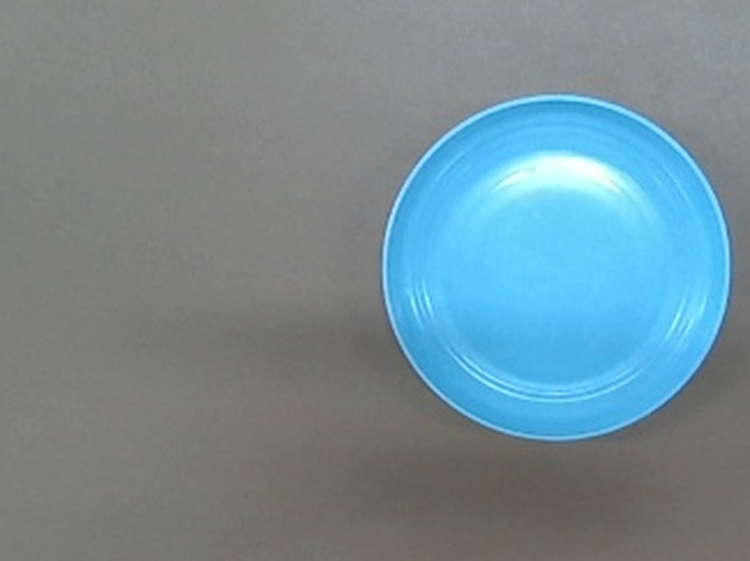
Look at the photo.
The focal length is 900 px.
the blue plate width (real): 19.6 cm.
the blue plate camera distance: 52.2 cm.
